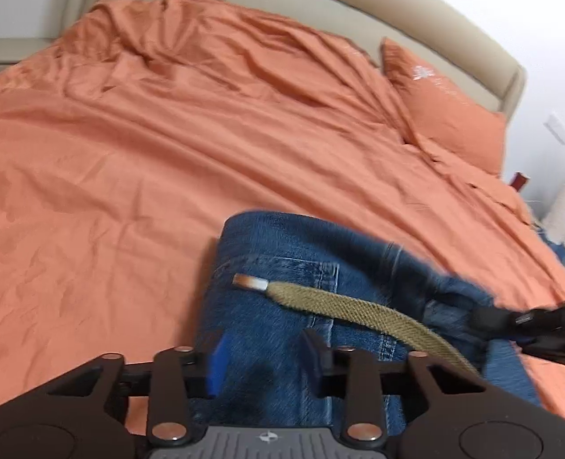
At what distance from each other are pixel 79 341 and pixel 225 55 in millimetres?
692

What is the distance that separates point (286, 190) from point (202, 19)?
1.917ft

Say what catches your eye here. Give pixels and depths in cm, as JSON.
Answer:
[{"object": "khaki belt", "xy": [360, 314], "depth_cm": 17.6}, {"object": "orange bed", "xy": [87, 172], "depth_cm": 28.5}]

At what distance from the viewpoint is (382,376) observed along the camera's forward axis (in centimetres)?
8.8

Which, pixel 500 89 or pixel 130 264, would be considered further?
pixel 500 89

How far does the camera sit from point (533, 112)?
1.342m

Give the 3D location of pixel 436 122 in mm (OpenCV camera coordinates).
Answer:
(523, -372, 1003)

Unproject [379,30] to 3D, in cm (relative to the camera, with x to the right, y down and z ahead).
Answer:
(36.1, -73.8, 102.6)

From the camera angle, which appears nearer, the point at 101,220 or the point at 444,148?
the point at 101,220

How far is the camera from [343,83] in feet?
2.671

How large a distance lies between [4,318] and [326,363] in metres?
0.215

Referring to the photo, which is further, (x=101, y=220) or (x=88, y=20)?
(x=88, y=20)

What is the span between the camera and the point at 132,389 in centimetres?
8.0

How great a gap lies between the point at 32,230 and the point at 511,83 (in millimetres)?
1784

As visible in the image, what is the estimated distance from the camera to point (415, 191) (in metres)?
0.603

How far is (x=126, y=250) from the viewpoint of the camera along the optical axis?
0.254 m

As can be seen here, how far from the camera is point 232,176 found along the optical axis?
0.368 meters

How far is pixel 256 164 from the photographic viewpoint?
423mm
